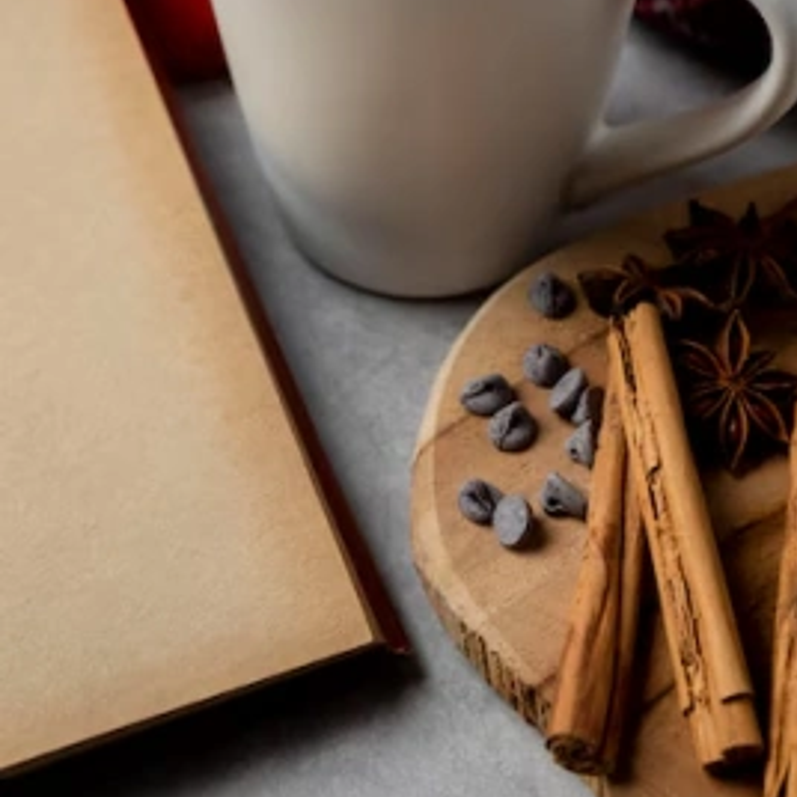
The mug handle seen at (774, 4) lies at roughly 0.494 metres from the camera.
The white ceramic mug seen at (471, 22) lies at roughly 0.479 metres from the camera.
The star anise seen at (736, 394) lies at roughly 0.495 metres from the camera.
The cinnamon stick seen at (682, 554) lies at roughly 0.471 metres from the camera.
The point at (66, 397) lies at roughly 0.491 metres from the camera.
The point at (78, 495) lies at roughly 0.478 metres from the camera.
